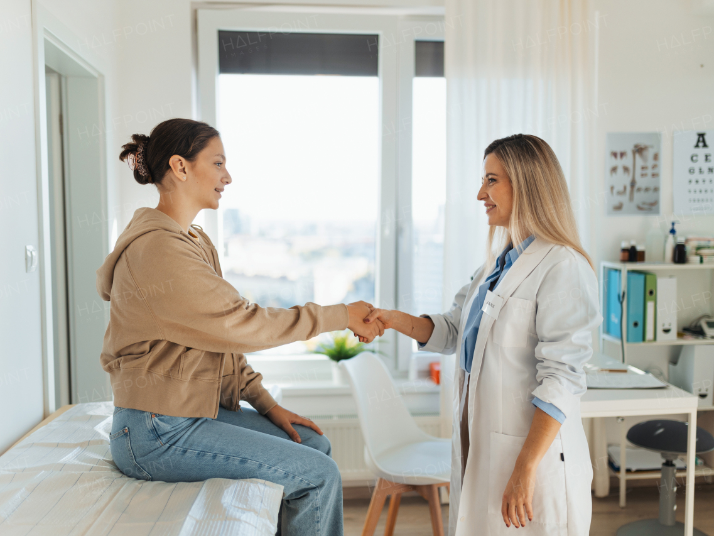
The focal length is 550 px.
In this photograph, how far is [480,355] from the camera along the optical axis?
144 centimetres

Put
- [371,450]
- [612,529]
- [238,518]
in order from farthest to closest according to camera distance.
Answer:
[612,529] > [371,450] > [238,518]

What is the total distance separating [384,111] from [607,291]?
148 centimetres

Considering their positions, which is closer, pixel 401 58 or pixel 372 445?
pixel 372 445

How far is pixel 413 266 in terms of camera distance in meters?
2.91

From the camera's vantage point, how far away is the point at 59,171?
234 centimetres

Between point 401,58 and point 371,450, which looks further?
point 401,58

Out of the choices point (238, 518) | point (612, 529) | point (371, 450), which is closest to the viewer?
point (238, 518)

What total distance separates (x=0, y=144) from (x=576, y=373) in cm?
161

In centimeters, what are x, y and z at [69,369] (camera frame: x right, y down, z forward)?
(-127, 45, 243)

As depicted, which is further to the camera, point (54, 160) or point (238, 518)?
point (54, 160)

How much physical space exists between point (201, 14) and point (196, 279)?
6.50 feet

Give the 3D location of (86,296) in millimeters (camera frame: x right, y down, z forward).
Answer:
(-1179, 123, 2394)

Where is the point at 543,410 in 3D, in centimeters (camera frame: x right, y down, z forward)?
(44, 34, 129)

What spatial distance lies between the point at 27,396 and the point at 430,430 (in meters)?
1.82

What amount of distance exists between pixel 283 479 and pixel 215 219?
5.71ft

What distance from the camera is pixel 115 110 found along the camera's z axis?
2565 millimetres

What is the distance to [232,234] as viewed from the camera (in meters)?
2.91

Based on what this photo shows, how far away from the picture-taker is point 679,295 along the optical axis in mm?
2936

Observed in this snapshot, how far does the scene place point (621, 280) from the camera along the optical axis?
2654 millimetres

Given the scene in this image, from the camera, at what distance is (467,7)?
105 inches

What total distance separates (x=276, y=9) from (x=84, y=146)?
1.16 metres

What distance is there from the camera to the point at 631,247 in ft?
8.98
